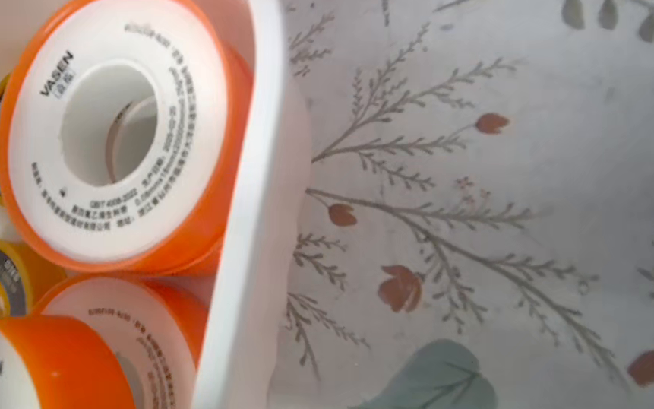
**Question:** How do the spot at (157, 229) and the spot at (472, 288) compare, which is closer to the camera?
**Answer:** the spot at (157, 229)

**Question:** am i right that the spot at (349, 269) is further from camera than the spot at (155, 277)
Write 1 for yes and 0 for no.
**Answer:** 1

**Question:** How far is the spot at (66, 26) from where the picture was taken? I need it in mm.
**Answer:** Its depth is about 126 mm.

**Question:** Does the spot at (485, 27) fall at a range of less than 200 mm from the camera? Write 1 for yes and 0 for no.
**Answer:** 1

